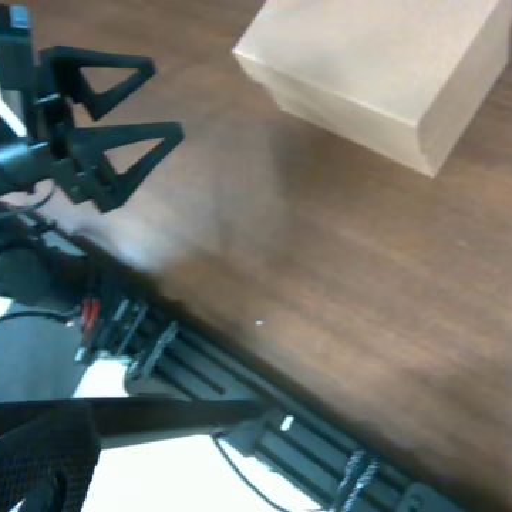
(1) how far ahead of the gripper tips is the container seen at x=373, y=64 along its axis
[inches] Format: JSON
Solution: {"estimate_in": 12.6}
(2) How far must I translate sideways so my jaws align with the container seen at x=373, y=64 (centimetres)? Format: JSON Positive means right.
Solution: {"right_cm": 4.1}
